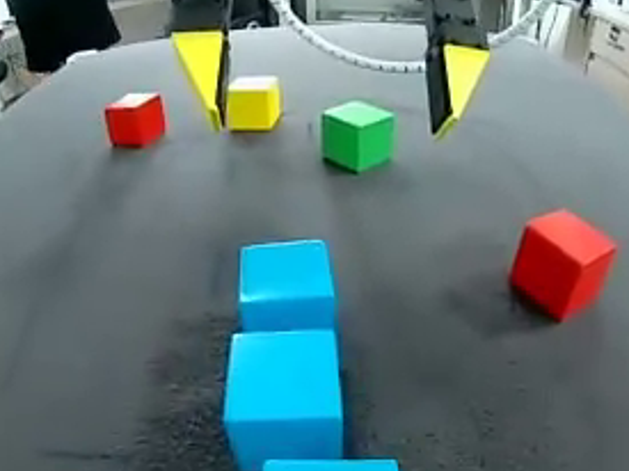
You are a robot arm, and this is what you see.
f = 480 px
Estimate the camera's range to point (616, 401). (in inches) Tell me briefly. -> Close to 5.7 inches.
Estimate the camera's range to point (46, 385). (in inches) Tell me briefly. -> Close to 6.2 inches.
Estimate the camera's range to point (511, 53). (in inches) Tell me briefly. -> Close to 21.6 inches.
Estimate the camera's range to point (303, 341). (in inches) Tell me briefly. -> Close to 5.3 inches.
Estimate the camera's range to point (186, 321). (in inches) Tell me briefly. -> Close to 7.2 inches.
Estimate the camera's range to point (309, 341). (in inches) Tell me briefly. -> Close to 5.3 inches.
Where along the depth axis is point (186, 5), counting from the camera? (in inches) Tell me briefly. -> Somewhere near 7.2 inches.
